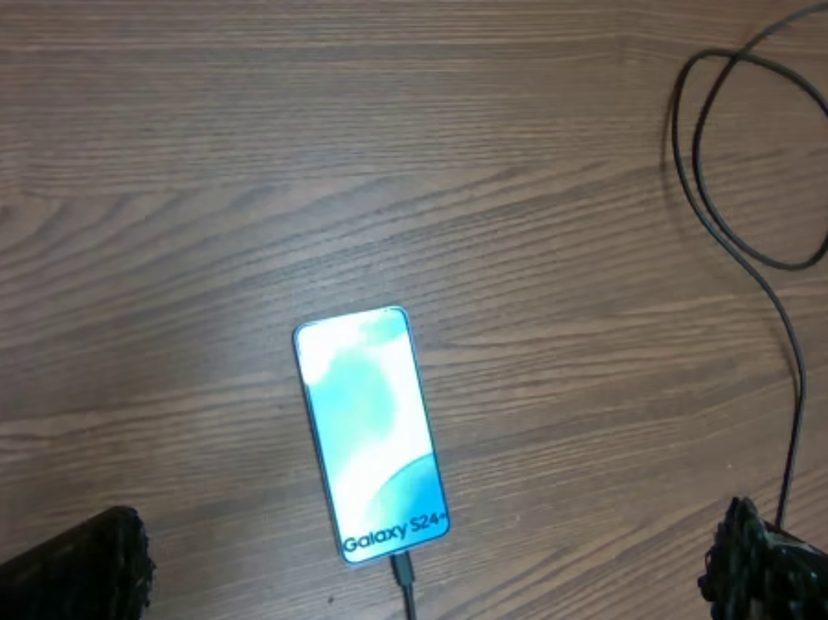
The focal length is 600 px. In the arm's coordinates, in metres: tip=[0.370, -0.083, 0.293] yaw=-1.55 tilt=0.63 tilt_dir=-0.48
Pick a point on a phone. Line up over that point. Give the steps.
Phone: pixel (355, 347)
Where the gripper would land: (279, 422)
Offset right in the image: about 0.046 m
Offset up in the image: about 0.048 m
Image right, in the arm's axes = (cos(yaw), sin(yaw)) = (cos(-1.55), sin(-1.55)) = (0.021, -1.000)
Image up, in the arm's axes = (-sin(yaw), cos(yaw)) = (1.000, 0.021)
Move = offset right * image right + offset up * image up = 0.046 * (0.021, -1.000) + 0.048 * (1.000, 0.021) = (0.049, -0.045) m
Target = tip + move = (0.370, -0.083) + (0.049, -0.045) = (0.419, -0.128) m
Length of the move = sqrt(0.049^2 + (-0.045)^2) = 0.067 m
Lined up before moving (within 0.02 m)? 0.067 >= 0.02, so no
